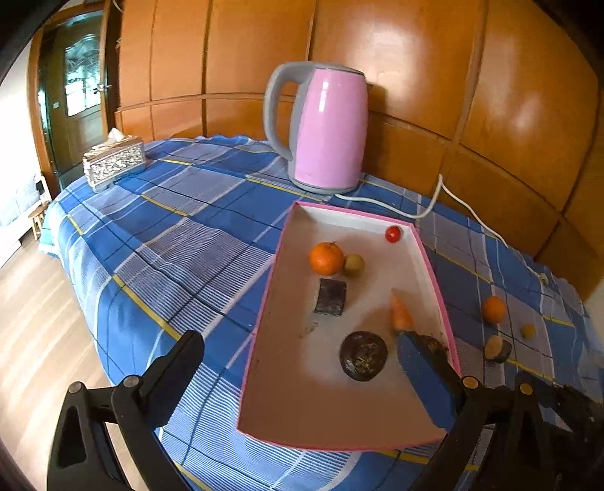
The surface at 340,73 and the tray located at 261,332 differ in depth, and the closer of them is the tray located at 261,332.
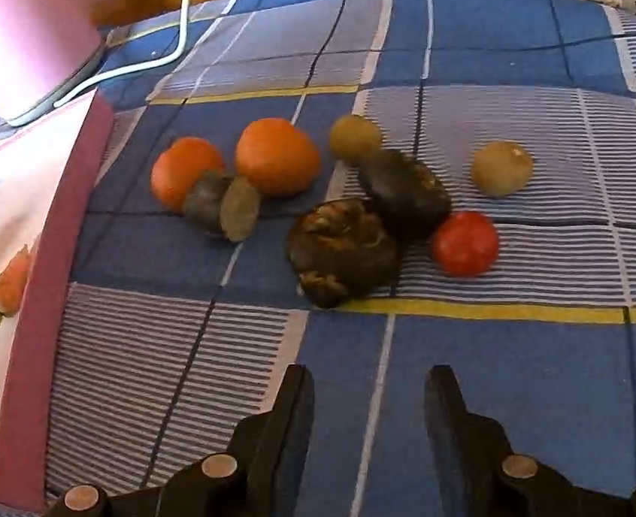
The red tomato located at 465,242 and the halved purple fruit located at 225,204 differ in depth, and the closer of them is the red tomato.
